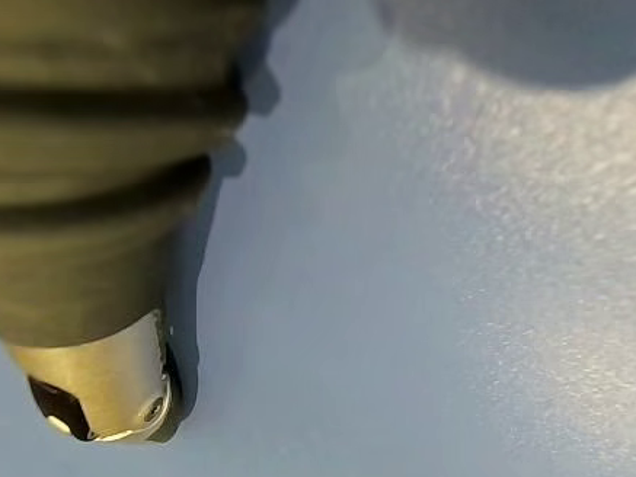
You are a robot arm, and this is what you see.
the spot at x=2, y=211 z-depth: 76 mm
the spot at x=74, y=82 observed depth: 67 mm
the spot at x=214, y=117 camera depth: 88 mm
